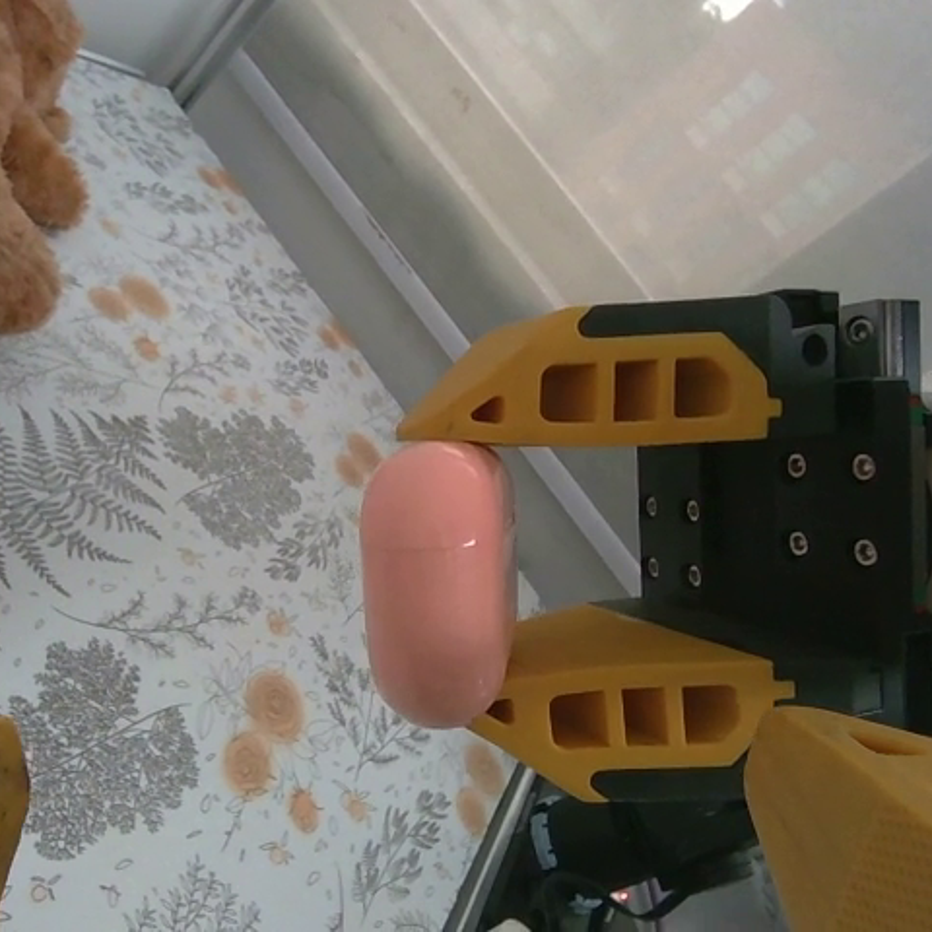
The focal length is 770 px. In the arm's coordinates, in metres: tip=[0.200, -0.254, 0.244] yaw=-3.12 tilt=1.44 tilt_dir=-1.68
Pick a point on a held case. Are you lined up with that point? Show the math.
Held case: at (435, 583)
Spot straight below the gripper: below the image
Gap right in the image ≈ 0.000 m
Gap up in the image ≈ 0.022 m
Image right, in the arm's axes = (cos(yaw), sin(yaw)) = (cos(-3.12), sin(-3.12)) = (-1.000, -0.022)
Image up, in the arm's axes = (-sin(yaw), cos(yaw)) = (0.022, -1.000)
Move = gap right · image right + gap up · image up = 0.000 · (-1.000, -0.022) + 0.022 · (0.022, -1.000) = (0.000, -0.022) m
New position = tip + move = (0.200, -0.254) + (0.000, -0.022) = (0.200, -0.276) m
Length of the move = √(0.000² + (-0.022)²) = 0.022 m
Lined up (within 0.02 m)? 0.022 ≥ 0.02, so no
